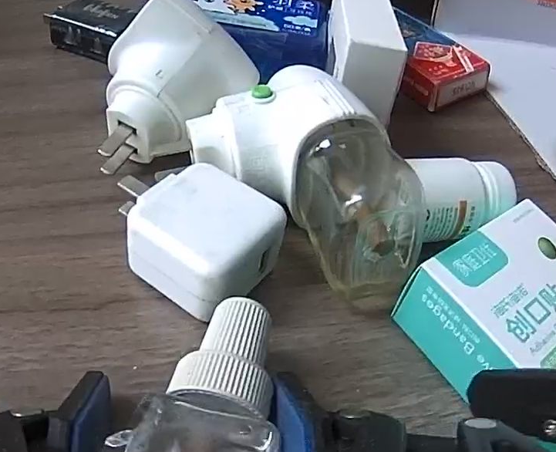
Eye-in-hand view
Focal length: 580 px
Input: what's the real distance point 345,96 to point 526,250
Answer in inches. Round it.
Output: 3 in
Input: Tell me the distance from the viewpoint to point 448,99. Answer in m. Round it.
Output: 0.30 m
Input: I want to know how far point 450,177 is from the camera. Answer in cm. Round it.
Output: 21 cm
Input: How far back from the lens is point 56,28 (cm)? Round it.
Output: 28 cm
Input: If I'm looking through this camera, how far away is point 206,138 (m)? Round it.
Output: 0.20 m
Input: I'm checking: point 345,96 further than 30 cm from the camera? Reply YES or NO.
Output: NO
